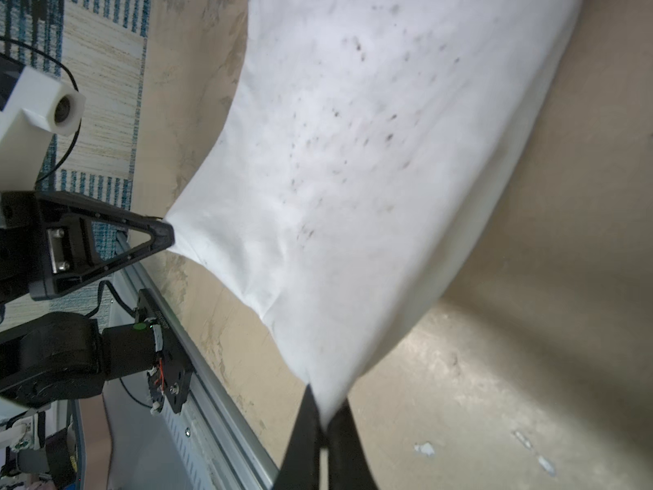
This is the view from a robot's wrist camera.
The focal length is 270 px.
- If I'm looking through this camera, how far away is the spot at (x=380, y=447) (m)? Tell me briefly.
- Looks like 0.16 m.
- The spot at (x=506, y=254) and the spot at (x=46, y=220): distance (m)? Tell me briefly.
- 0.27 m or so.
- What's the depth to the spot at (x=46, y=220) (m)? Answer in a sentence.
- I'd estimate 0.18 m.
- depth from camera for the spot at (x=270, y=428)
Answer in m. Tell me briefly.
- Roughly 0.23 m.
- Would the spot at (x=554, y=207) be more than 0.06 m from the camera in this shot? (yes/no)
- Yes
